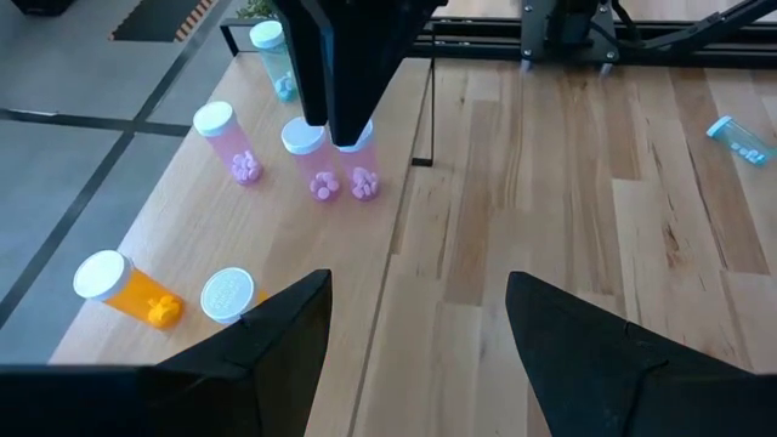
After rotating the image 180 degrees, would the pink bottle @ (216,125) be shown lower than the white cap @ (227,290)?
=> yes
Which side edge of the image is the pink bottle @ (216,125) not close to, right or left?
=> right
